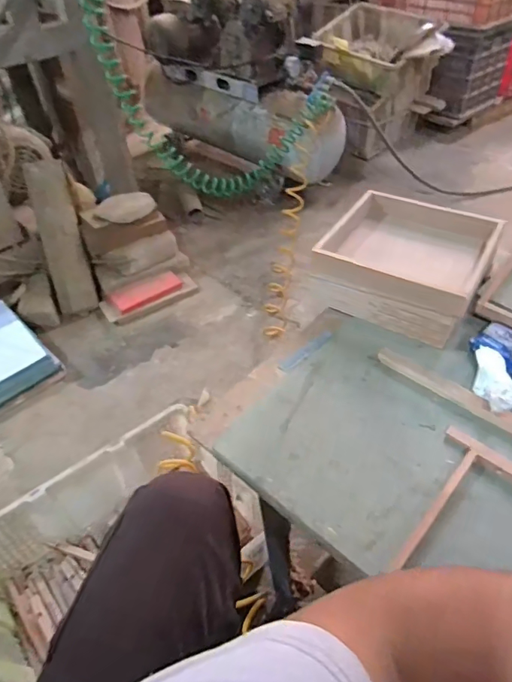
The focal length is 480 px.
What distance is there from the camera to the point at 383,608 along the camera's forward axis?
0.264m

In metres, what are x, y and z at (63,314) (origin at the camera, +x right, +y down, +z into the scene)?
(-0.602, -0.083, 1.514)

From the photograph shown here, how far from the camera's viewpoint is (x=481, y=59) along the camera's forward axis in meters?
2.220

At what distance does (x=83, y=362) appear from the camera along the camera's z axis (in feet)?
4.519

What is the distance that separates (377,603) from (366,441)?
315 millimetres

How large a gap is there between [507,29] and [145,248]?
2.125m

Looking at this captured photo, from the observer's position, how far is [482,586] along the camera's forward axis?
26.4 centimetres

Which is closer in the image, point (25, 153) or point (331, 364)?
point (331, 364)

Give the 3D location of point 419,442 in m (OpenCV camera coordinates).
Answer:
(0.194, 0.120, 0.559)

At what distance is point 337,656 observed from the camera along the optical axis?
0.230 metres

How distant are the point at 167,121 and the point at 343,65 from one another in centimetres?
86.0

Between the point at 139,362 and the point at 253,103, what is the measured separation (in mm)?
1153

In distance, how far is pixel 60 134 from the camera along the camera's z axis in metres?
1.970

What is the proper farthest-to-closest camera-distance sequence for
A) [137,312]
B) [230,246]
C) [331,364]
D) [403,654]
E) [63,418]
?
[230,246]
[137,312]
[63,418]
[331,364]
[403,654]

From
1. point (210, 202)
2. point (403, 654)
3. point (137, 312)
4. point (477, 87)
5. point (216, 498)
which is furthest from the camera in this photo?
point (477, 87)

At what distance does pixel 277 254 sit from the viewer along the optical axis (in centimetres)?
168.7

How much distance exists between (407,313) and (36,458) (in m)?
0.963

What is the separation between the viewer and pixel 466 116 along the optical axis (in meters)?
2.380

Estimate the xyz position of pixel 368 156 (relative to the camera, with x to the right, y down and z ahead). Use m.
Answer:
(0.526, -0.859, 2.182)

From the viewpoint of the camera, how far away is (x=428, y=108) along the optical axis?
229.4 centimetres

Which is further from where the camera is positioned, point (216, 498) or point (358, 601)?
point (216, 498)

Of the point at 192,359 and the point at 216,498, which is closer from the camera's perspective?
the point at 216,498

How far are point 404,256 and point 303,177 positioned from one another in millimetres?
1087
